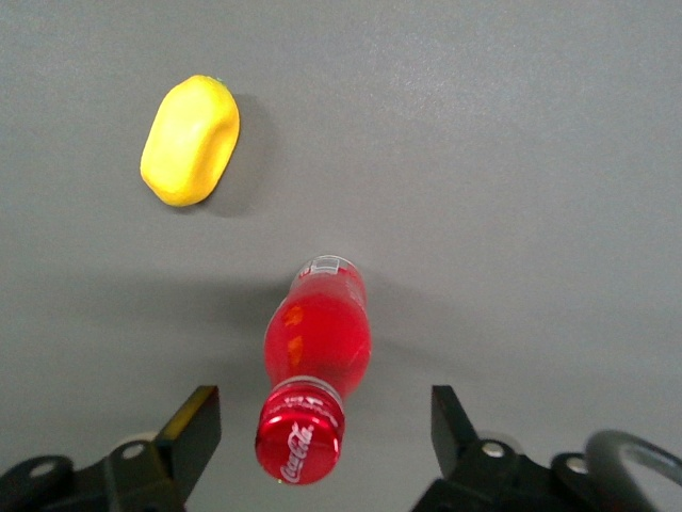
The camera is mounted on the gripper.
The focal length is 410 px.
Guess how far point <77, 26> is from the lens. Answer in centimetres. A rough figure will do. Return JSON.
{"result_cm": 26}
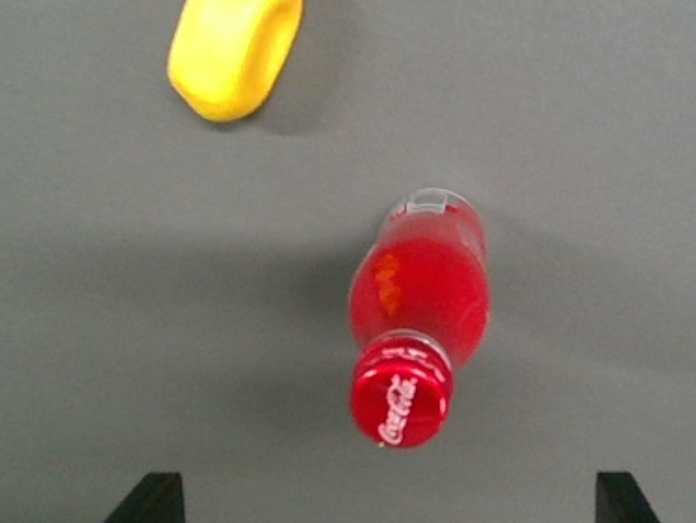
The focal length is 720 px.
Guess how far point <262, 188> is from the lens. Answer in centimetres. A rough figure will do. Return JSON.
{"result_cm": 36}
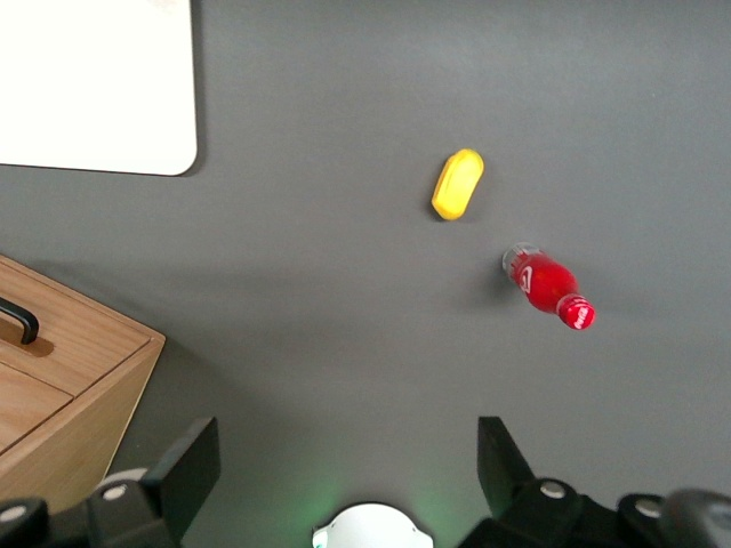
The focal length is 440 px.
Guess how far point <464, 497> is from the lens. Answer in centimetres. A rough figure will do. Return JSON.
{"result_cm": 66}
